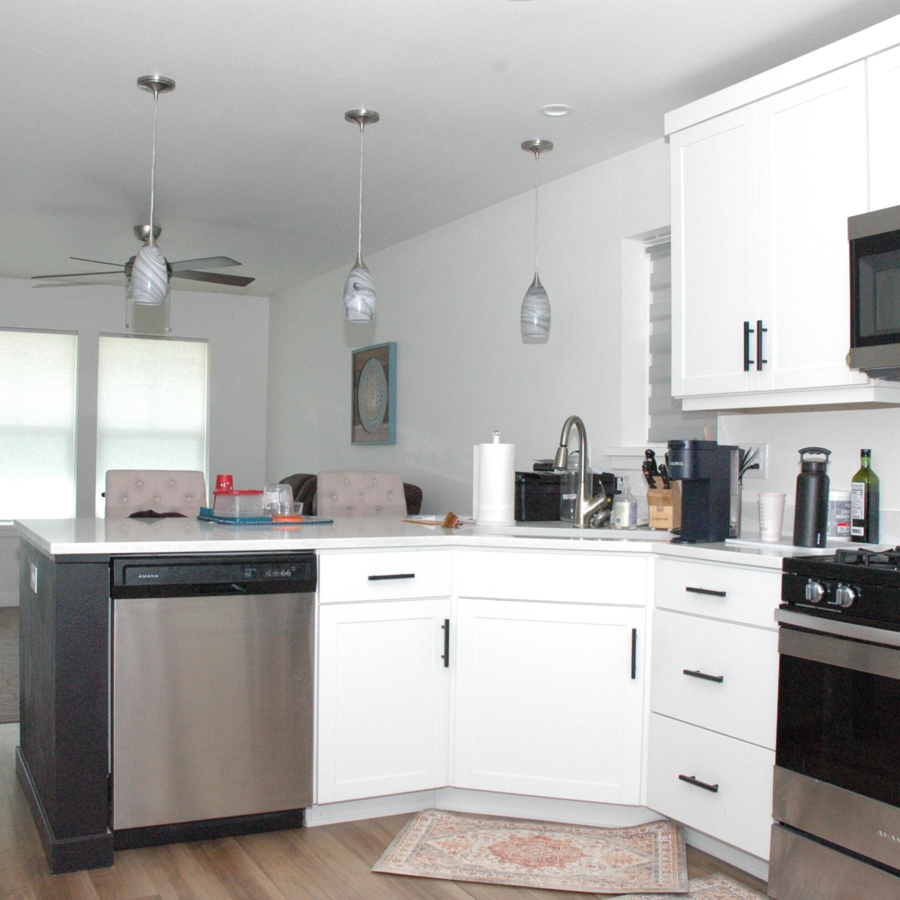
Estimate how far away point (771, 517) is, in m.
3.048
